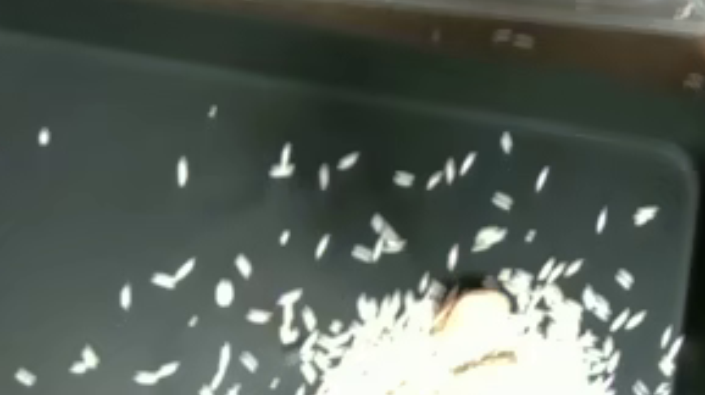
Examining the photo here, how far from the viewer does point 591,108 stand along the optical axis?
0.24 metres

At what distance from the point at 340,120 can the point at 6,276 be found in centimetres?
10.9

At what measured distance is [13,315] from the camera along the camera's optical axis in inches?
10.16

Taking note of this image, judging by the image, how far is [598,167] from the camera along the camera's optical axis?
0.831ft

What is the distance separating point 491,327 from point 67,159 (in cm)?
14.0

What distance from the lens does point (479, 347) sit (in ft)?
0.81

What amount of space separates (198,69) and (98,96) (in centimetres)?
3.1

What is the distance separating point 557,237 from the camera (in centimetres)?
25.3

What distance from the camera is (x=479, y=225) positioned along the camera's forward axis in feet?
0.83

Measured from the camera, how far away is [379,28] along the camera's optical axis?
0.26 m

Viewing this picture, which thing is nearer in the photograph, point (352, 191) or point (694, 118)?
point (694, 118)

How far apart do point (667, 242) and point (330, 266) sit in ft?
0.36

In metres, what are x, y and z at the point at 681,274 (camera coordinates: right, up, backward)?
(0.110, -0.026, -0.251)

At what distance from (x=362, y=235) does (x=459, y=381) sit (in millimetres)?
55

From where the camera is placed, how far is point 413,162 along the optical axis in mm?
255

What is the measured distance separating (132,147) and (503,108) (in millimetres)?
115

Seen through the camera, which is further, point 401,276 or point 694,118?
point 401,276

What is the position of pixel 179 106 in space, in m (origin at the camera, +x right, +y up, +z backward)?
(-0.052, 0.029, -0.259)

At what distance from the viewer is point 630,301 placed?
0.824ft

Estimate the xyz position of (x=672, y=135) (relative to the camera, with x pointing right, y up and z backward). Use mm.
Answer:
(104, 20, -244)

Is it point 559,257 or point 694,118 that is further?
point 559,257
